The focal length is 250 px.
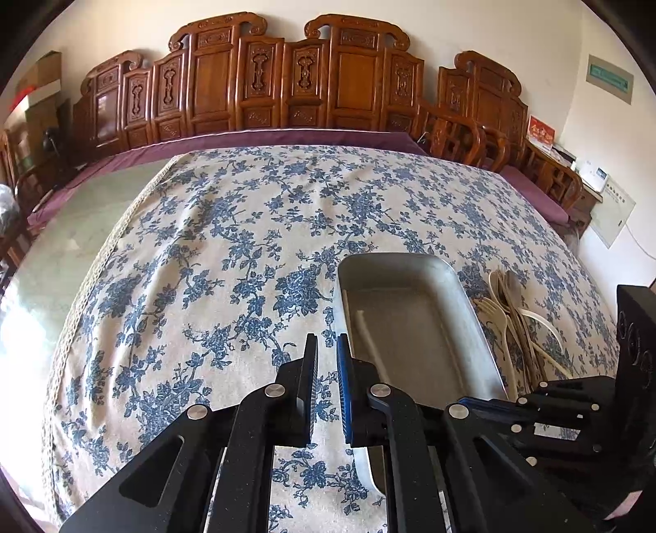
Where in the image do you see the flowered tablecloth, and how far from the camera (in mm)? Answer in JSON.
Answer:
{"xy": [229, 254], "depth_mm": 299}

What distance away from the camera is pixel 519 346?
0.228m

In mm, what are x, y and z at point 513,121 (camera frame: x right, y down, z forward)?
(1170, -990, 1020)

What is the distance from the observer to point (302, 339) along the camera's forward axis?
23.2 centimetres

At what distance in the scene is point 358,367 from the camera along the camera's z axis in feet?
0.310

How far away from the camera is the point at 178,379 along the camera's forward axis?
0.190m

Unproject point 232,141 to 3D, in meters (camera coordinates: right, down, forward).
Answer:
(-0.398, -0.577, 0.892)

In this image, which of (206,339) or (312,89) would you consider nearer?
(206,339)

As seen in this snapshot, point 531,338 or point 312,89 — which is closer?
point 531,338

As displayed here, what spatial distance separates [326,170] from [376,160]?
0.464 feet

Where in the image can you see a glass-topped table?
[74, 238]

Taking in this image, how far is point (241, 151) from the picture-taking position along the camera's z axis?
0.526 metres

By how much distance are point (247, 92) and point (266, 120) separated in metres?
0.187

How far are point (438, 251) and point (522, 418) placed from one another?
0.885ft

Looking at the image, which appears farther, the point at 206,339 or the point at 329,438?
the point at 206,339

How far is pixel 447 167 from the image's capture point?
58.1 cm

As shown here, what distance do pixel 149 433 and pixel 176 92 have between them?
1423 mm

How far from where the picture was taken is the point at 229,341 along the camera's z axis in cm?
22.2

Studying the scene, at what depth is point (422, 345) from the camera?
0.777ft
